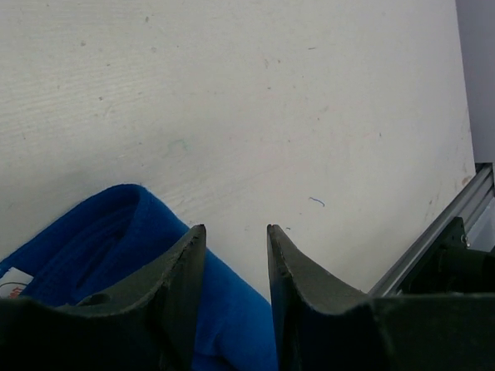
Should the camera pan left to bring the blue cloth at [102, 243] to the centre of the shot?

Yes

If a vertical line through the gripper splits the frame and I delete the piece lacking the small white label at [13, 282], is it the right or left piece that gets deleted?

Right

Is the pixel column number of the small white label at [13, 282] higher than that of the image's centre column?

No

